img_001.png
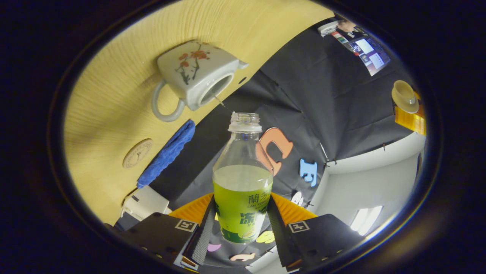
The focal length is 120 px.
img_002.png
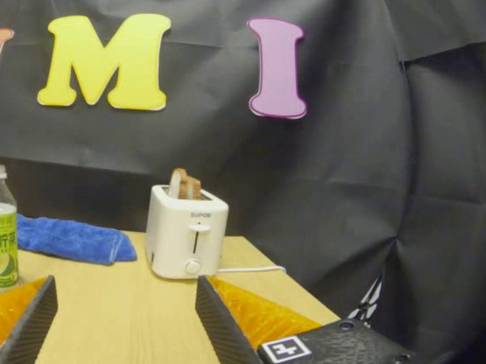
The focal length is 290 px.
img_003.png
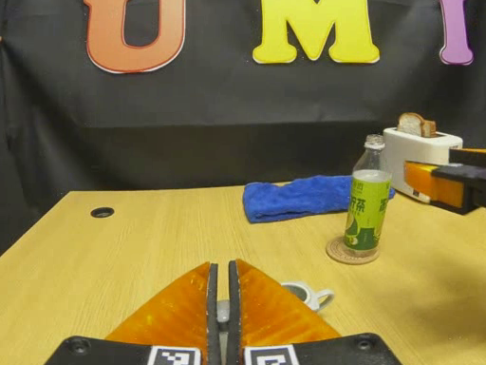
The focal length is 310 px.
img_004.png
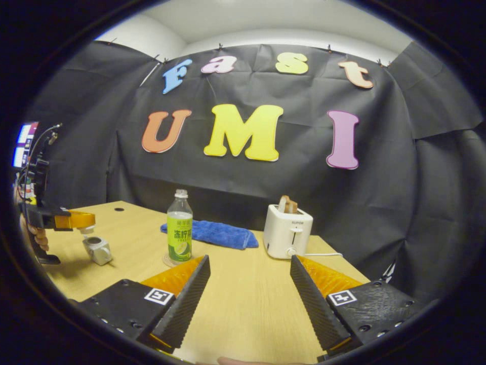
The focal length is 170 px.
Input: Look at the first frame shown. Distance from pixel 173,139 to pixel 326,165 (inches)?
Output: 67.9
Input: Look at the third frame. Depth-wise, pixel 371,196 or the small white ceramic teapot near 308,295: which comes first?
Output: small white ceramic teapot near 308,295
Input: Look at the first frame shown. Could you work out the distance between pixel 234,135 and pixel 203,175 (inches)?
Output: 22.8
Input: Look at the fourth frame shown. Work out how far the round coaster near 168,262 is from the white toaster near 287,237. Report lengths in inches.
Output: 13.6
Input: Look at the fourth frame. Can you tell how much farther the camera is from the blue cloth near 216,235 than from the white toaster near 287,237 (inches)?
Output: 4.6
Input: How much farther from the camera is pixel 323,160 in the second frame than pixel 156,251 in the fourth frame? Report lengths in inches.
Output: 14.1
